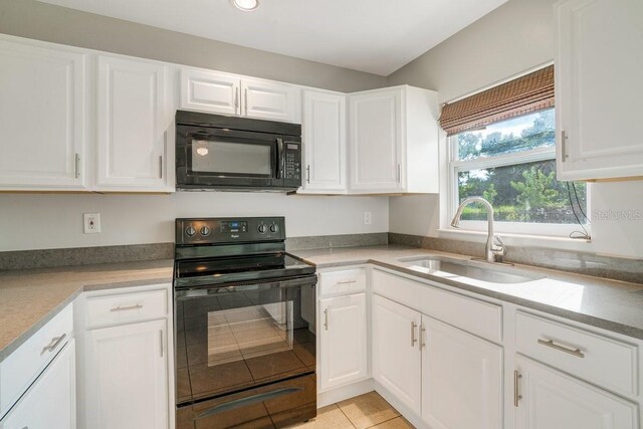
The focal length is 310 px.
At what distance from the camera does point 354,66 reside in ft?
8.54

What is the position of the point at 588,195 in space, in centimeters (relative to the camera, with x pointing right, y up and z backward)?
(130, 9, -150)

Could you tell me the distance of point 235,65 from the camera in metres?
2.25

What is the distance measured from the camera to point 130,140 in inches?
67.1

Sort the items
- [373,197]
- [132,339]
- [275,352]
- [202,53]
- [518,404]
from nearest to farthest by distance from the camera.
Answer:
[518,404] → [132,339] → [275,352] → [202,53] → [373,197]

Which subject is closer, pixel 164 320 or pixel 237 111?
pixel 164 320

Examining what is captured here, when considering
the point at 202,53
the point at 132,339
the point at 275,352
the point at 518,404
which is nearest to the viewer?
the point at 518,404

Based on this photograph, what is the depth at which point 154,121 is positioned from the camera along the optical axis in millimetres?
1751

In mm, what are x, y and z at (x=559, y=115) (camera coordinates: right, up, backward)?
(988, 414, -1278)

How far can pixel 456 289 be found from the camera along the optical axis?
1.39m

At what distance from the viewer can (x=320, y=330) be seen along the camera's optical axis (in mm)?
1860

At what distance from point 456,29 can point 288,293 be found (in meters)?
2.06

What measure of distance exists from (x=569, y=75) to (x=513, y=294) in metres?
0.90

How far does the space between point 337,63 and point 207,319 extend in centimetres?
215

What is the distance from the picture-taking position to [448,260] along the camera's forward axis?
2027 millimetres

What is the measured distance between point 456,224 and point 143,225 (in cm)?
196

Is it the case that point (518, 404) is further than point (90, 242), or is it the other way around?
point (90, 242)

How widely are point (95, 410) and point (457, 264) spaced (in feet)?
6.87

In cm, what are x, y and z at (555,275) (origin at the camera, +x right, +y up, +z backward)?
(112, -29, -147)

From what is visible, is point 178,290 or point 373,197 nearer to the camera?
point 178,290

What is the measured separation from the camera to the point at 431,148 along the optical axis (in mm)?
2260

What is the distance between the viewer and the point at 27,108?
150 cm

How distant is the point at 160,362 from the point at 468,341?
57.4 inches
